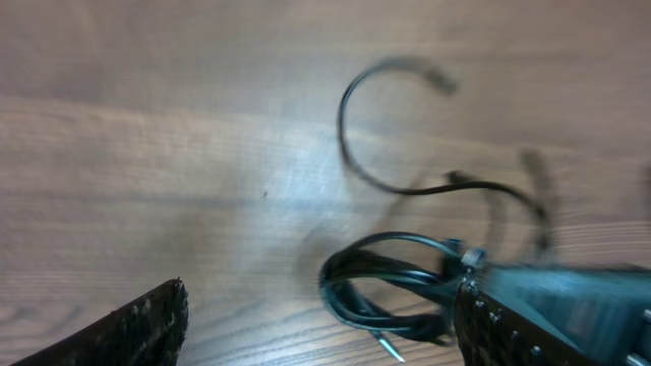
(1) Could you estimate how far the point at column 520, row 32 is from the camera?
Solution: About 39.2 centimetres from the camera.
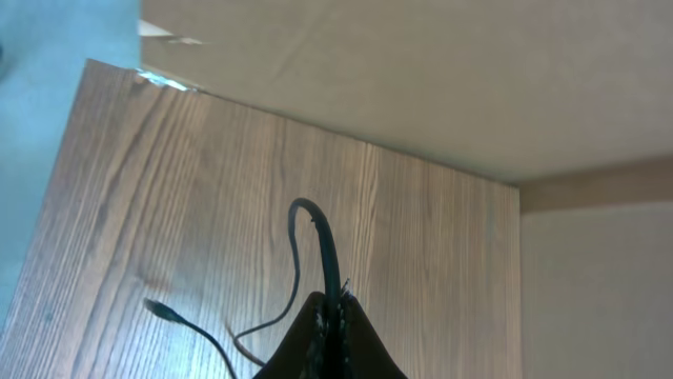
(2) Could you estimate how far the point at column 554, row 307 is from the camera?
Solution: About 64.4 centimetres from the camera.
